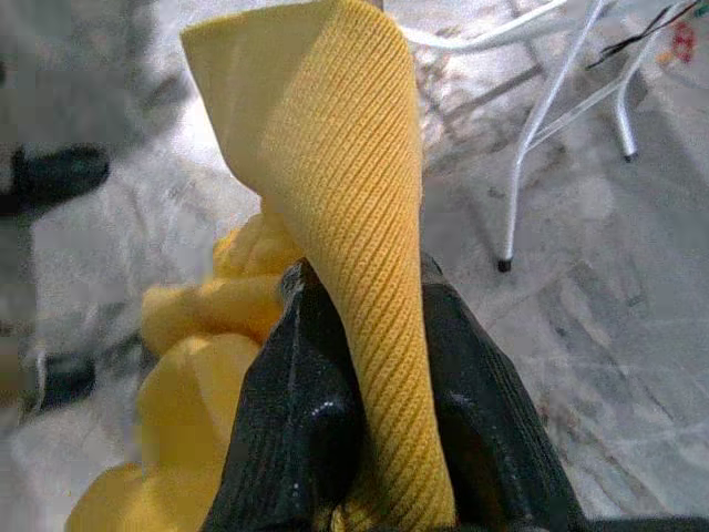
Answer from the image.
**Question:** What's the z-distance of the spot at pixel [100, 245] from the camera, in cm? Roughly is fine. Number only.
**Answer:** 69

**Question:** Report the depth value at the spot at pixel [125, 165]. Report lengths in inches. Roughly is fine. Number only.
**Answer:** 29

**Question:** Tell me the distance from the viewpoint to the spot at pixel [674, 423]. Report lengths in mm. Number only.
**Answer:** 1042

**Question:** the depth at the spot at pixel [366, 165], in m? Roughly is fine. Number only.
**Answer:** 0.06

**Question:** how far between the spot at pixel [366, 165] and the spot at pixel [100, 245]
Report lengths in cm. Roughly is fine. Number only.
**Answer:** 74

